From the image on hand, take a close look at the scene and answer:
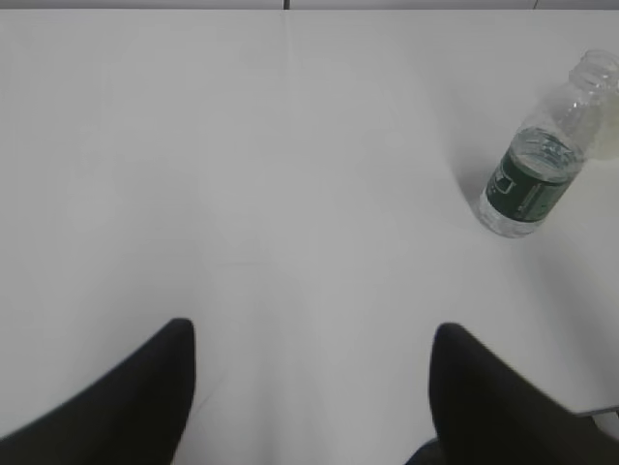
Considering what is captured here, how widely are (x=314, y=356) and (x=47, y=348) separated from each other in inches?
7.61

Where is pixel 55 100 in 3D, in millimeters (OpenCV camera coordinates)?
(-275, -126, 521)

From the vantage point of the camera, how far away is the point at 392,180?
0.48m

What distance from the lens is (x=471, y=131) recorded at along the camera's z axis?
53.4cm

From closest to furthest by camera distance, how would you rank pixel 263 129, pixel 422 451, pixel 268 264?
pixel 422 451
pixel 268 264
pixel 263 129

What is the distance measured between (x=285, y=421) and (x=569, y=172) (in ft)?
0.93

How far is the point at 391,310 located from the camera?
0.39 metres

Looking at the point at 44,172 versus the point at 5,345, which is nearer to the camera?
the point at 5,345

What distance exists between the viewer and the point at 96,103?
0.52 m

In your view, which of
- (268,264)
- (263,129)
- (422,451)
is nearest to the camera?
(422,451)

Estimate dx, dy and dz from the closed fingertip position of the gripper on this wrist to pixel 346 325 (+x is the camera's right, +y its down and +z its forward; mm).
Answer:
(27, 50, 254)

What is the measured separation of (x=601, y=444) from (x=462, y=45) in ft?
2.16

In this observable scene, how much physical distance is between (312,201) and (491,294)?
0.18 m

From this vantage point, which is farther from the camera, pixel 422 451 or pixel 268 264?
pixel 268 264

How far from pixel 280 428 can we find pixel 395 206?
226mm

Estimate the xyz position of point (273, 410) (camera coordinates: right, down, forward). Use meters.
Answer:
(-0.025, 0.134, 0.330)

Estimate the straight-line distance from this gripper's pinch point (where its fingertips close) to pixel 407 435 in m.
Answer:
0.24

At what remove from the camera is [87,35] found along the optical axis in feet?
1.98

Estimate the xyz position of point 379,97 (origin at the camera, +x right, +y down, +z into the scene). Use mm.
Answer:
(83, -141, 563)

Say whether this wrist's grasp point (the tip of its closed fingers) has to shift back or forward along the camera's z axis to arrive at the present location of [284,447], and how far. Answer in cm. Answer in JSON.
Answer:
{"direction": "forward", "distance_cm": 19.6}

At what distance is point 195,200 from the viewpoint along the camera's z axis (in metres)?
0.45

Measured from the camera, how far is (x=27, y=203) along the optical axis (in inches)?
16.87

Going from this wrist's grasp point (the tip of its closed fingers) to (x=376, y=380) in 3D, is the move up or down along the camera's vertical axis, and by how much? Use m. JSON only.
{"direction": "down", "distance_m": 0.084}

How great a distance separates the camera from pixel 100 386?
3.35 inches

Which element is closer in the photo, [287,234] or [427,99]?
[287,234]

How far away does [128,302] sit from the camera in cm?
37.4

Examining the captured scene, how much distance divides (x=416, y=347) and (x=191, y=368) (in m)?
0.28
